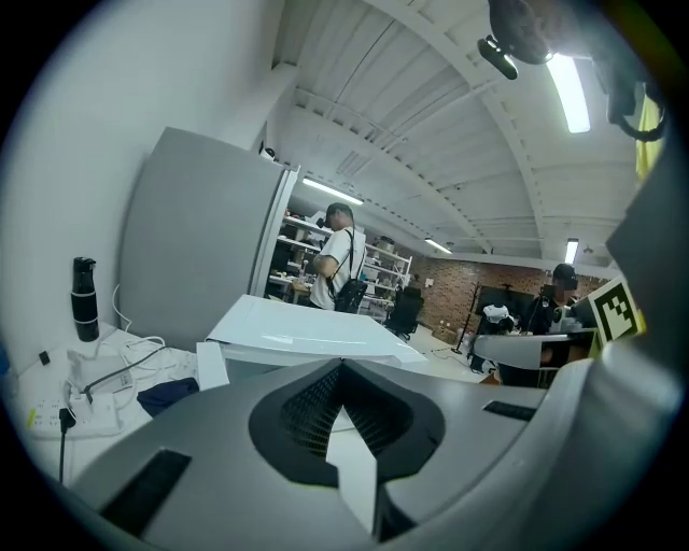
the surface at <319, 278> distance to camera	1.1 metres
depth margin the surface at <420, 234> over the surface at <444, 177>	2.4 metres
measured depth of the surface at <473, 183>	1.8 metres
depth to the surface at <469, 200>	2.2 metres
